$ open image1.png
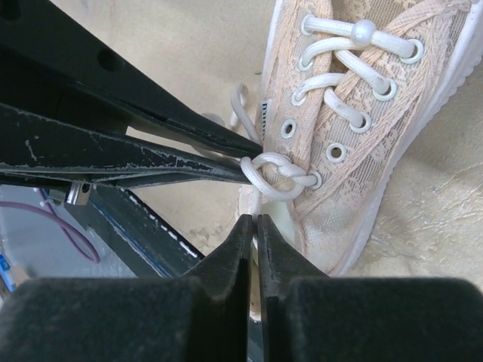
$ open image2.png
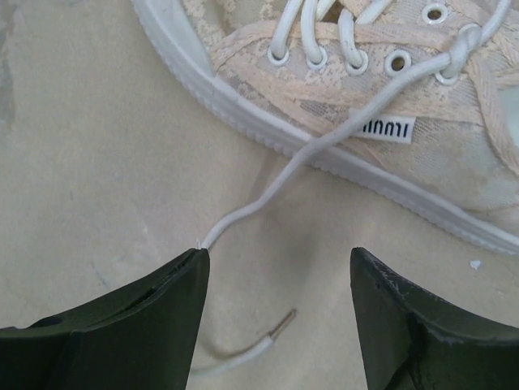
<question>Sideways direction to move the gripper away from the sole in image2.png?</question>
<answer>right</answer>
